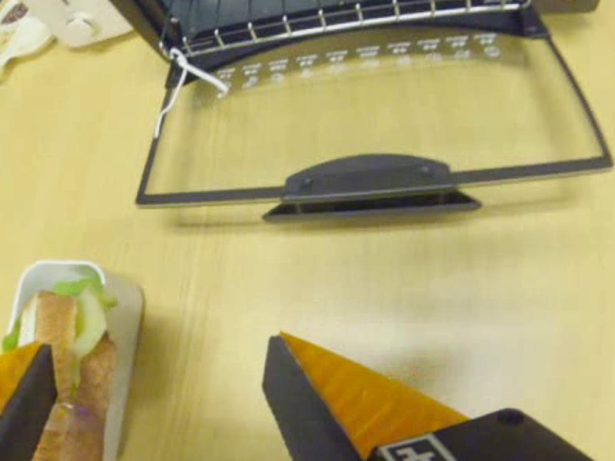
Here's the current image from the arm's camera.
pixel (341, 263) or pixel (39, 13) farther away: pixel (39, 13)
nearest to cam (pixel (171, 72)|pixel (243, 345)): pixel (243, 345)
pixel (381, 360)-pixel (151, 266) closer to camera: pixel (381, 360)
pixel (333, 29) depth value: 28.1 centimetres
distance pixel (151, 266) to pixel (341, 263): 11.5 centimetres
d(pixel (171, 72), pixel (39, 13)): 15.0 centimetres
